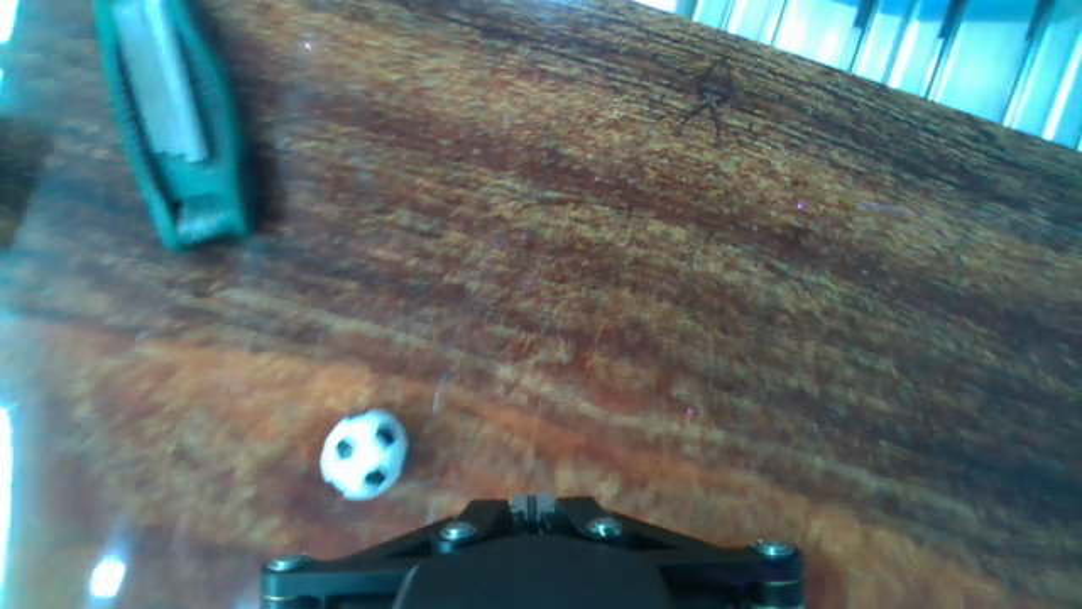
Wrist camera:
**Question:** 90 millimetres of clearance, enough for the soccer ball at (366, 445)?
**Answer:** yes

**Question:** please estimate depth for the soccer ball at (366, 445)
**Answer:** 32.1 centimetres from the camera.

